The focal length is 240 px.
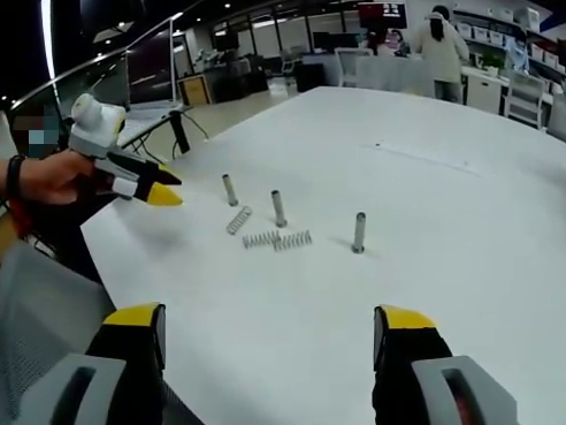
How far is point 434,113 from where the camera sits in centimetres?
67.7

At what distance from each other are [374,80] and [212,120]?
3.171 m

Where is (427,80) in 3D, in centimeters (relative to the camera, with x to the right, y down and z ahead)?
(79.7, -69.7, 100.5)

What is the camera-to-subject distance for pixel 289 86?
15.511 ft

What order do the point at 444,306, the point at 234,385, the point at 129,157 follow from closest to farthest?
the point at 234,385, the point at 444,306, the point at 129,157

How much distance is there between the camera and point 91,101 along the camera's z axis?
202 mm

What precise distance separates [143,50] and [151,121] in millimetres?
271

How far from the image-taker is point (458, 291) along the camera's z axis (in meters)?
0.221

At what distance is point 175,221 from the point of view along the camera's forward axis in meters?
0.406

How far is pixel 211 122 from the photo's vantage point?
141.62 inches

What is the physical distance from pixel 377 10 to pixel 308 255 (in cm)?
342.6

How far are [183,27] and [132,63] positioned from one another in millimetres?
5974

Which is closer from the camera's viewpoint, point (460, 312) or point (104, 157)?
point (460, 312)

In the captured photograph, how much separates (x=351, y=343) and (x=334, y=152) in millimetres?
409

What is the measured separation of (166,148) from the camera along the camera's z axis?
3.009 m

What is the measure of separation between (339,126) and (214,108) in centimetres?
439.0

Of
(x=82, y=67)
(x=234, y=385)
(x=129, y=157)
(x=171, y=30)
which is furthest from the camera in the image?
(x=82, y=67)

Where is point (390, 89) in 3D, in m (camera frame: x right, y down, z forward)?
(0.586, -0.645, 1.090)

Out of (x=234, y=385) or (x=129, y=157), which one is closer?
(x=234, y=385)

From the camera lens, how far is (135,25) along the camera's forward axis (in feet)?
12.091

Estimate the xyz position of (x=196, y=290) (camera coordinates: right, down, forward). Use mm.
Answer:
(-109, 101, 286)

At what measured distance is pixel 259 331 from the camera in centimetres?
23.5

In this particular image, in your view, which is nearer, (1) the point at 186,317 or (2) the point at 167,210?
(1) the point at 186,317
